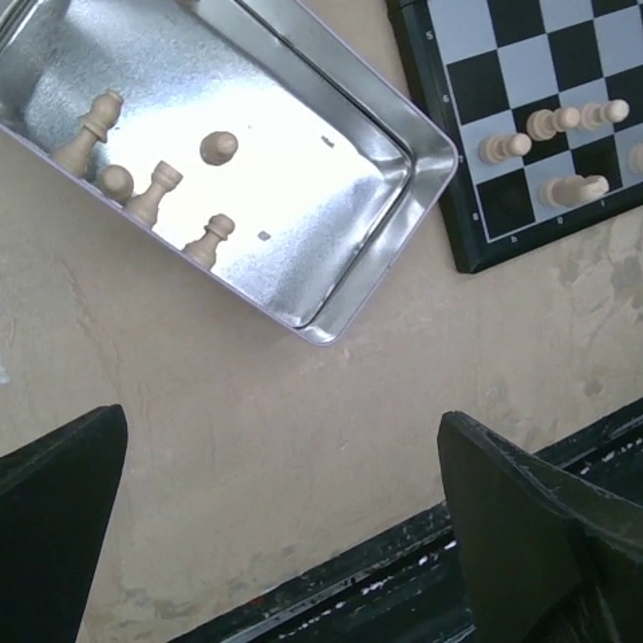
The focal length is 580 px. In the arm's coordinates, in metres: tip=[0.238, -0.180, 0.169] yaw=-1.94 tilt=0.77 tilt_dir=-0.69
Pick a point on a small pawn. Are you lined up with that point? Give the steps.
Small pawn: pixel (221, 227)
Going straight down, the gripper lands at: (206, 335)
Gap right in the image ≈ 0.007 m
Gap up in the image ≈ 0.055 m
Image right, in the arm's axes = (cos(yaw), sin(yaw)) = (cos(-1.94), sin(-1.94)) = (-0.361, -0.933)
Image up, in the arm's axes = (-sin(yaw), cos(yaw)) = (0.933, -0.361)
Move = gap right · image right + gap up · image up = 0.007 · (-0.361, -0.933) + 0.055 · (0.933, -0.361) = (0.049, -0.026) m
Target = tip + move = (0.238, -0.180) + (0.049, -0.026) = (0.287, -0.206) m
Distance to move = √(0.049² + (-0.026)²) = 0.055 m
Lined up (within 0.02 m)? 0.055 ≥ 0.02, so no
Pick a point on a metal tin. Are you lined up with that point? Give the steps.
Metal tin: pixel (217, 66)
Going straight down, the gripper lands at: (206, 335)
Gap right in the image ≈ 0.006 m
Gap up in the image ≈ 0.132 m
Image right, in the arm's axes = (cos(yaw), sin(yaw)) = (cos(-1.94), sin(-1.94)) = (-0.361, -0.933)
Image up, in the arm's axes = (-sin(yaw), cos(yaw)) = (0.933, -0.361)
Move = gap right · image right + gap up · image up = 0.006 · (-0.361, -0.933) + 0.132 · (0.933, -0.361) = (0.121, -0.053) m
Target = tip + move = (0.238, -0.180) + (0.121, -0.053) = (0.359, -0.233) m
Distance to move = √(0.121² + (-0.053)²) = 0.132 m
Lined up (within 0.02 m)? 0.132 ≥ 0.02, so no
